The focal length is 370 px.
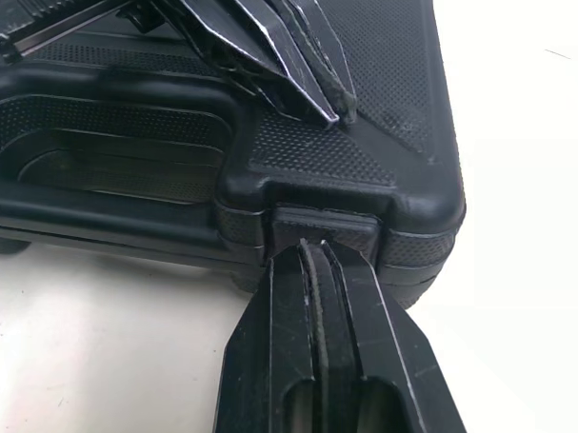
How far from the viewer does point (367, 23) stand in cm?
14.0

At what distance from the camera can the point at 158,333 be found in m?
0.13

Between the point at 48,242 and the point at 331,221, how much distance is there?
93 millimetres

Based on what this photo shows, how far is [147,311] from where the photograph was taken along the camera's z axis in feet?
0.43

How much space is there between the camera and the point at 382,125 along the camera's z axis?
0.10 m

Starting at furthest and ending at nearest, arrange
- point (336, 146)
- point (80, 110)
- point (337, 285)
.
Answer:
point (80, 110), point (336, 146), point (337, 285)

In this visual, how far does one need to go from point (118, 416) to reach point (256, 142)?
0.09 metres

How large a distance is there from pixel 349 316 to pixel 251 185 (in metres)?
0.04

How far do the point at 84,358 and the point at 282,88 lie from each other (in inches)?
4.22

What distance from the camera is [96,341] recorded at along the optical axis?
126 mm

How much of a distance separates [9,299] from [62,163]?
53mm

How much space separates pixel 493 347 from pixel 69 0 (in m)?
0.17

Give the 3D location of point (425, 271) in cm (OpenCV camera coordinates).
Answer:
(3.8, 1.5, 10.3)

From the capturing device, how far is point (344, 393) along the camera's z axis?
56 mm

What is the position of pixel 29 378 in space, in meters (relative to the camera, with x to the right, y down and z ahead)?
(-0.084, 0.052, 0.120)

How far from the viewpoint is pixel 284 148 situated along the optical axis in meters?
0.10

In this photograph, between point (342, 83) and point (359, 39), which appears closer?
point (342, 83)

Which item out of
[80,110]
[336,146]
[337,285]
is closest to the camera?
[337,285]

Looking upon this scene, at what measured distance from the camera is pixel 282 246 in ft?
0.33

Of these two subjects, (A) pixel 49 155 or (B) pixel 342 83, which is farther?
(A) pixel 49 155

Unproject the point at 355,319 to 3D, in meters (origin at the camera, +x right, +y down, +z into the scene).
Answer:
(0.011, 0.017, 0.062)

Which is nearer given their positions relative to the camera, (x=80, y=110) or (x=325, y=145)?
(x=325, y=145)

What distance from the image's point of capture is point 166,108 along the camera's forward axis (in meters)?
0.12
